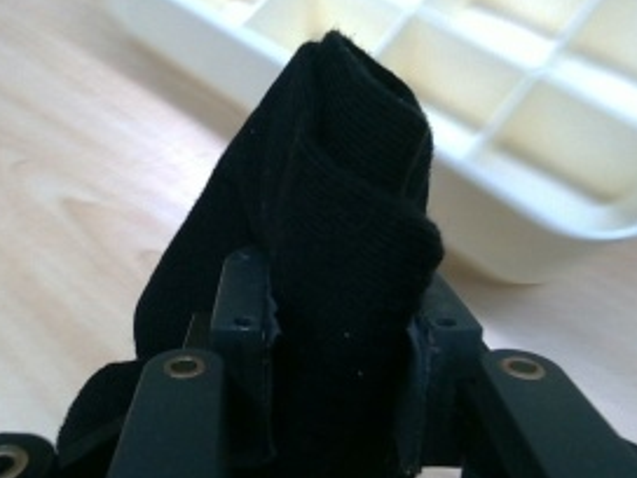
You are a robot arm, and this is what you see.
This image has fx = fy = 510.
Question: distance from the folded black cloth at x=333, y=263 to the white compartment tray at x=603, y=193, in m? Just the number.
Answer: 0.196

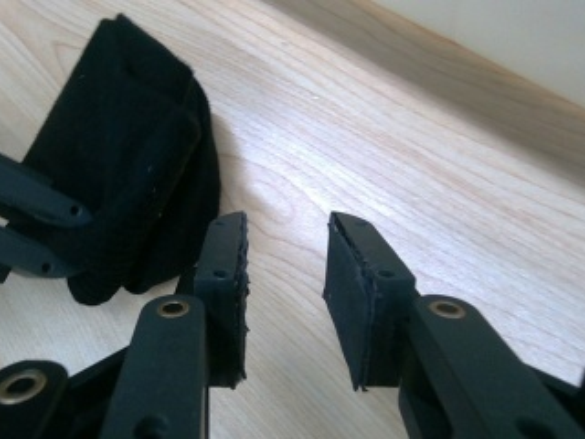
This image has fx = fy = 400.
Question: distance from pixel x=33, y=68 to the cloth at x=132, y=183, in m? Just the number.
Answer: 0.142

